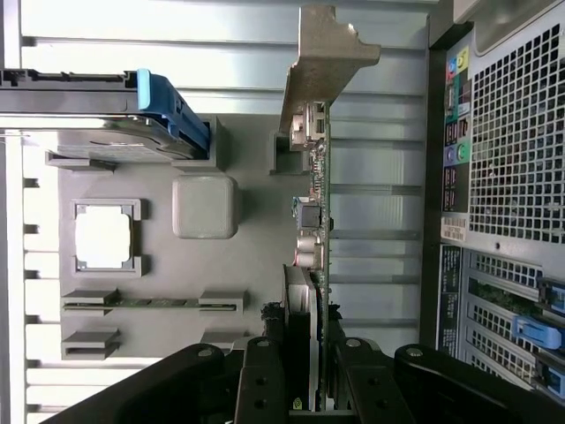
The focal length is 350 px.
<question>Find the depth of the spot at column 462, row 51. Answer in mm. Tell me briefly.</question>
<answer>Around 260 mm.</answer>
<question>Find the depth of the RAM stick at column 149, row 303. Answer in mm. Tell me briefly.</question>
<answer>Around 284 mm.</answer>
<question>Find the depth of the gpu at column 319, row 213. Answer in mm. Tell me briefly.</question>
<answer>Around 145 mm.</answer>
<question>Find the depth of the grey tray at column 256, row 238. Answer in mm. Tell me briefly.</question>
<answer>Around 298 mm.</answer>
<question>Find the depth of the case at column 512, row 133. Answer in mm. Tell me briefly.</question>
<answer>Around 205 mm.</answer>
<question>Find the depth of the CPU at column 103, row 237. Answer in mm. Tell me briefly.</question>
<answer>Around 279 mm.</answer>
<question>distance camera the hard drive at column 89, row 133
Answer in mm. Tell me briefly.</question>
<answer>160 mm, roughly.</answer>
